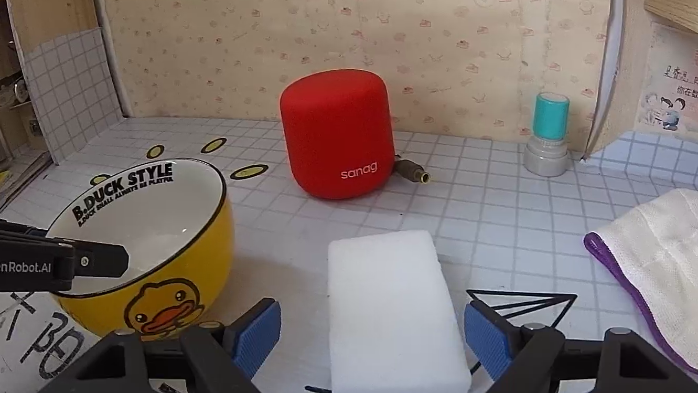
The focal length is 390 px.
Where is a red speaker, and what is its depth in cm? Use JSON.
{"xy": [334, 115], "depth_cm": 24.6}
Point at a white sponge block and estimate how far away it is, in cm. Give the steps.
Pixel: (395, 338)
Opposite edges: (330, 324), (455, 313)
Size in pixels = sqrt((455 - 330)^2 + (324 - 313)^2) = 125 px
Physical size ≈ 5.9 cm
Depth = focal length * physical size / size in pixels = 390 * 5.9 / 125 = 18.4 cm
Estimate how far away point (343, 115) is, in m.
0.246
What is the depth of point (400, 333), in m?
0.172
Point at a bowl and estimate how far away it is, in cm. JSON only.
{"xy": [168, 210], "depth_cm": 22.2}
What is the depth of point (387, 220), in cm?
26.7
